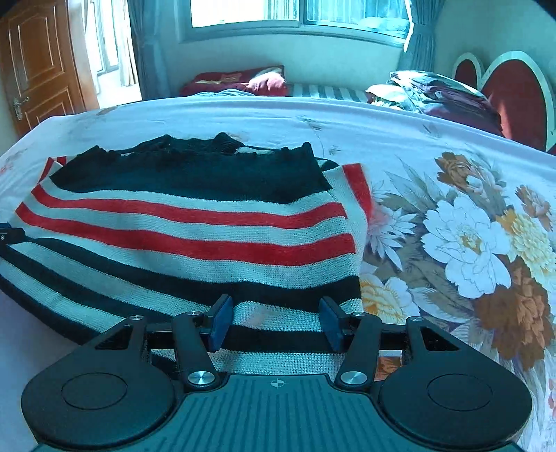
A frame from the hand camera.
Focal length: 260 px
Input: Which one is closer to the lens, the spot at [452, 75] or the spot at [334, 107], in this image?
Output: Of the spot at [334, 107] and the spot at [452, 75], the one nearer the lens is the spot at [334, 107].
Input: Give me the range from the camera to the spot at [217, 126]. A rough figure will do.
Output: The estimated depth of the spot at [217, 126] from the camera is 39 centimetres.
Input: Tell me: the spot at [252, 419] or the spot at [125, 59], which is nearer the camera?
Output: Between the spot at [252, 419] and the spot at [125, 59], the one closer to the camera is the spot at [252, 419].
Input: What's the spatial distance between the spot at [252, 419] and the spot at [291, 273]? A rough figure will do.
Output: A string stretched from the spot at [252, 419] to the spot at [291, 273] would measure 14 centimetres.
Input: Is the spot at [291, 273] farther from the camera than the spot at [303, 80], or is it the other way around?
Output: Between the spot at [291, 273] and the spot at [303, 80], the one lying at greater depth is the spot at [303, 80].
